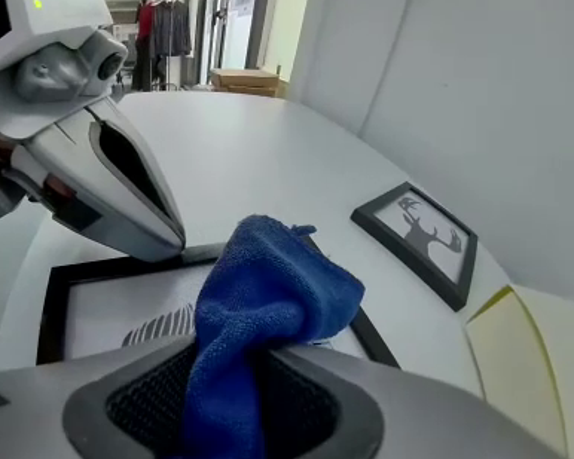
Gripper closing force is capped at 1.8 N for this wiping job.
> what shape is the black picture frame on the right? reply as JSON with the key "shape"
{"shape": "rectangular"}
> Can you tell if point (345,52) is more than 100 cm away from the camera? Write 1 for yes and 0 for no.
0
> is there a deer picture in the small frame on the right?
Yes, the small frame on the right shows a deer with antlers.
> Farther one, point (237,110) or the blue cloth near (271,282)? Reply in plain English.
When point (237,110) and the blue cloth near (271,282) are compared by camera distance, the farther is point (237,110).
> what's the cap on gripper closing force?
1.8 N
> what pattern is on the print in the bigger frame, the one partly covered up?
The visible part of the print has dark and light stripes.
